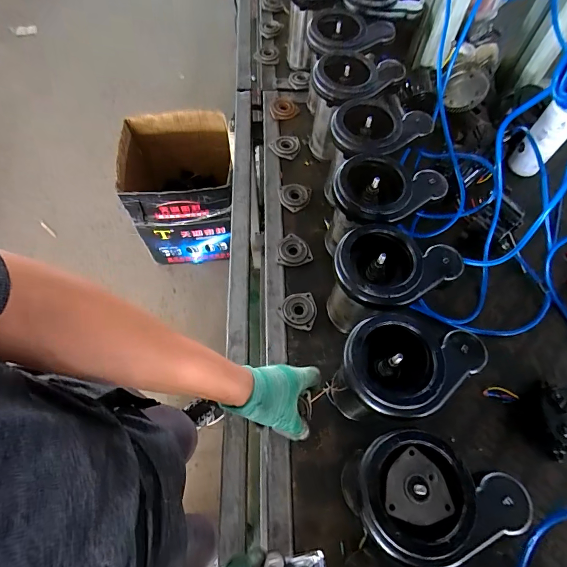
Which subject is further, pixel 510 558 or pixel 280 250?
pixel 280 250

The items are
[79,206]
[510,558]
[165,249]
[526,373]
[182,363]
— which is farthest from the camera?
[79,206]

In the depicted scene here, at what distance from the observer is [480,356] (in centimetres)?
43.1

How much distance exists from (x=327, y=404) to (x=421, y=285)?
0.793 ft

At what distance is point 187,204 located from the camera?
121.6 cm

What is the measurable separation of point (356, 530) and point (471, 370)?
0.269m

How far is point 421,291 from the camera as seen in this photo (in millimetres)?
472

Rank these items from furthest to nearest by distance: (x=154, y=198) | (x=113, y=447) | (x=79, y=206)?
(x=79, y=206) → (x=154, y=198) → (x=113, y=447)

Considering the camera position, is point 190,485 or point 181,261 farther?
point 181,261

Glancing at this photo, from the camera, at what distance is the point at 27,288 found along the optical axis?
1.027 feet

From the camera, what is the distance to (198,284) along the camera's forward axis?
157.1cm

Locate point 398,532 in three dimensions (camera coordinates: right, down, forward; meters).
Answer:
(0.108, 0.235, 0.345)

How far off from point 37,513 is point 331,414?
41.2 centimetres

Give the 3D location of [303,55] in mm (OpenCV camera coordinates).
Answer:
(49, -577, 924)

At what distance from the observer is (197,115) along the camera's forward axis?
133.5 centimetres

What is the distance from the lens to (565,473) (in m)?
0.540

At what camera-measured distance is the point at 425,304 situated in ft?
2.065

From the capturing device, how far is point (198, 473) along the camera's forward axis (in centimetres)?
120.1

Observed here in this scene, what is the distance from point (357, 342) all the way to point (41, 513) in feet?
1.056

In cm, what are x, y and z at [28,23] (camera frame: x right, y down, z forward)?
(-139.3, -142.0, 199.3)

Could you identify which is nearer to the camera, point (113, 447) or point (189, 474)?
point (113, 447)

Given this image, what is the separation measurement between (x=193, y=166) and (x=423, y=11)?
1.028 meters

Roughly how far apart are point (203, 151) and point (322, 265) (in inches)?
40.34
